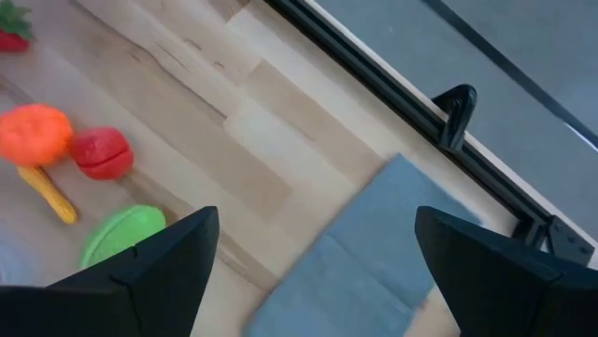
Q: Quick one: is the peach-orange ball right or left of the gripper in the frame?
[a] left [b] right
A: a
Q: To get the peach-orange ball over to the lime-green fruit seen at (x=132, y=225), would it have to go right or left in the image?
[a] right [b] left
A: a
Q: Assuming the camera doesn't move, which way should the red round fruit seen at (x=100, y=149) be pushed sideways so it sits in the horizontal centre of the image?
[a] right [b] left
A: a
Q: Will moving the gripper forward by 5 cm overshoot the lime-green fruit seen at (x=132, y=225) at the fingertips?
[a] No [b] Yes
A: a
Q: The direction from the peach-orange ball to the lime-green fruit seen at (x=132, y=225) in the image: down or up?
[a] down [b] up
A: a
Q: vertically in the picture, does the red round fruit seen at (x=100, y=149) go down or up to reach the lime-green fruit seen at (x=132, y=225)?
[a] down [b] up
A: a
